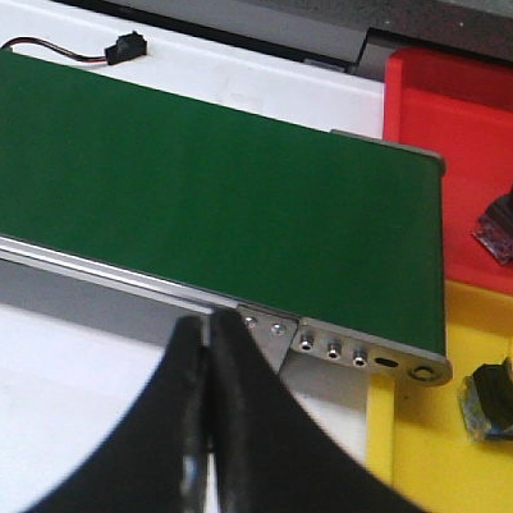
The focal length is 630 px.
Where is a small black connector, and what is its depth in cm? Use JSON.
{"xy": [132, 46], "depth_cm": 56.3}
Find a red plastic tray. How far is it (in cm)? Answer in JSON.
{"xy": [486, 115], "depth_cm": 56.9}
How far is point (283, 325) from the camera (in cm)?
33.1
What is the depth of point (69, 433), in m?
0.34
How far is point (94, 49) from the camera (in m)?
0.57
